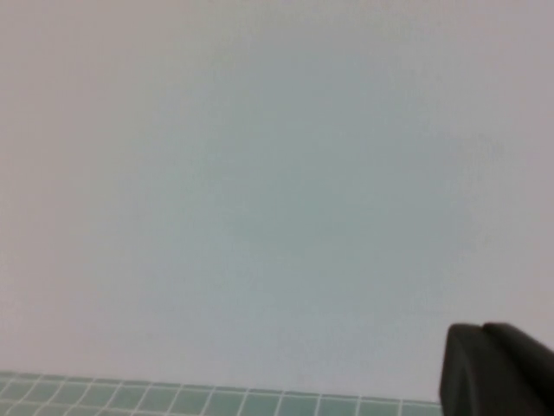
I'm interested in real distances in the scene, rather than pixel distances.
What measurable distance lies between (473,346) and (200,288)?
522mm

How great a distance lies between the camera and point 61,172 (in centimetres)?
59.1

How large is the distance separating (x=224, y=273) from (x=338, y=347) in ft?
0.497

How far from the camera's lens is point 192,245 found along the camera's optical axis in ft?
1.918

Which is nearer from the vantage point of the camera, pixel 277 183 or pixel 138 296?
pixel 277 183

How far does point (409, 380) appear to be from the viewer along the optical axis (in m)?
0.583

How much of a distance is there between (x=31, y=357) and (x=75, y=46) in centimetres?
42.5

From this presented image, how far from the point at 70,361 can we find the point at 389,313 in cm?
42.5

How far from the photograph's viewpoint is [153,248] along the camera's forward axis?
599mm

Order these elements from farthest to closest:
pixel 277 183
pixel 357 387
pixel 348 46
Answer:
pixel 357 387 > pixel 277 183 > pixel 348 46

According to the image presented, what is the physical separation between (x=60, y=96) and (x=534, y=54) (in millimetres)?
455

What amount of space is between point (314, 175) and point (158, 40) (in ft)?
0.654

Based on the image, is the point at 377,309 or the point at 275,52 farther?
the point at 377,309

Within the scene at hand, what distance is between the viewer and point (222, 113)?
519mm

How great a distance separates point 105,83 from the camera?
0.537 meters

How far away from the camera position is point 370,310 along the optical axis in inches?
22.07

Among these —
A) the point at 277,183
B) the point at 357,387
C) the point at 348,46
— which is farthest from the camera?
the point at 357,387

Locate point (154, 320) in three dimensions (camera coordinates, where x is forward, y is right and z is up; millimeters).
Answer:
(638, -140, -129)

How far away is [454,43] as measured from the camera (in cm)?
44.6

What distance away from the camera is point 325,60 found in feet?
1.562

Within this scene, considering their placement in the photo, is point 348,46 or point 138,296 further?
point 138,296

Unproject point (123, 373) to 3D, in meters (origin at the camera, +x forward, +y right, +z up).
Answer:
(0.683, -0.190, -0.207)

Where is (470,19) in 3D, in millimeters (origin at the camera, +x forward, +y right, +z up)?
(437, 166, 161)
